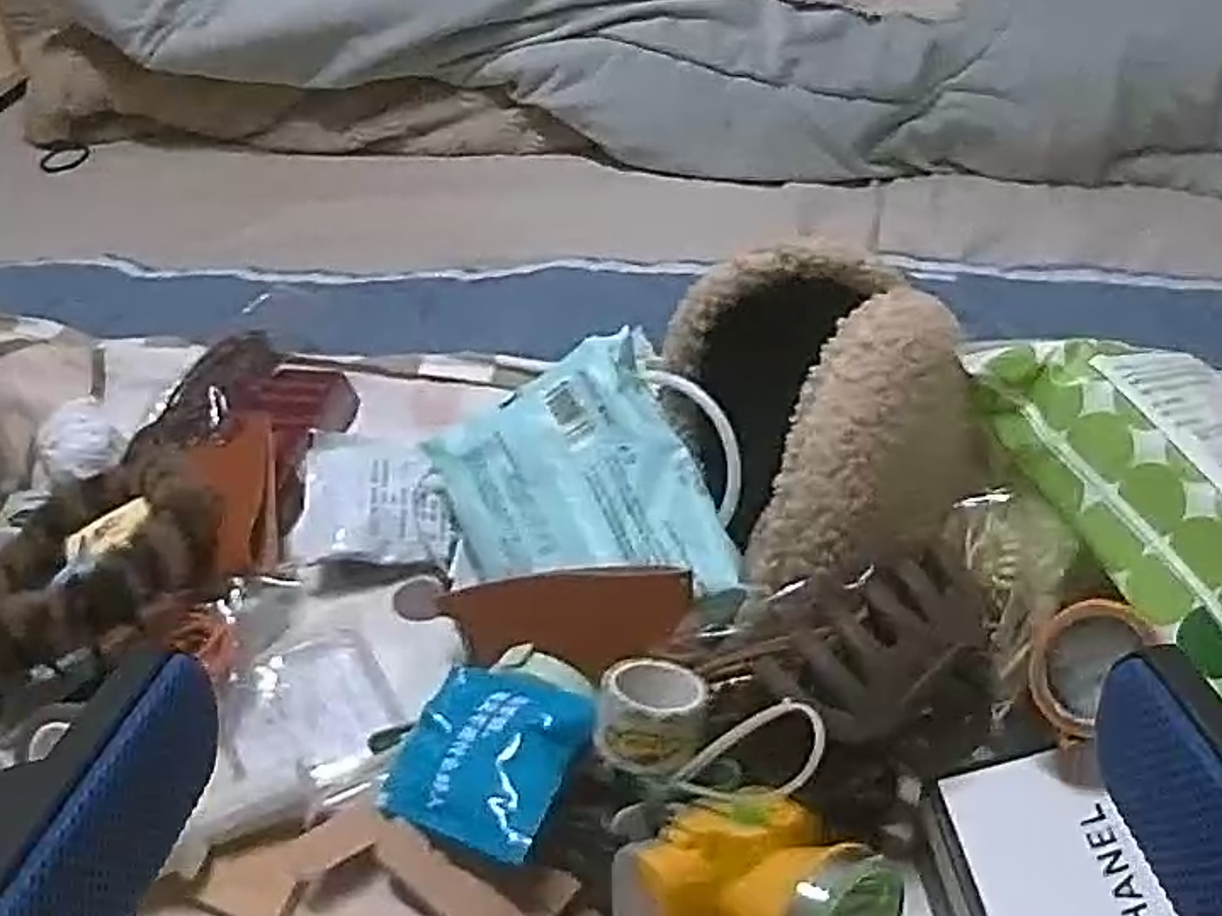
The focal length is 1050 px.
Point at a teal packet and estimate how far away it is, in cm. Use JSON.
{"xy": [570, 476], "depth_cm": 40.5}
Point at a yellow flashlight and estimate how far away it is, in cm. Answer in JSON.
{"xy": [757, 901], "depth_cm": 27.1}
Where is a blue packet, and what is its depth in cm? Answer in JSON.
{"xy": [485, 757], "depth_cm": 32.3}
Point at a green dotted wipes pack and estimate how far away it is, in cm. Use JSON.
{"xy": [1182, 510], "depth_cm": 32.4}
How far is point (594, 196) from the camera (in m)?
0.73
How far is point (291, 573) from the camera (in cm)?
42.9
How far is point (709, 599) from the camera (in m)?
0.36
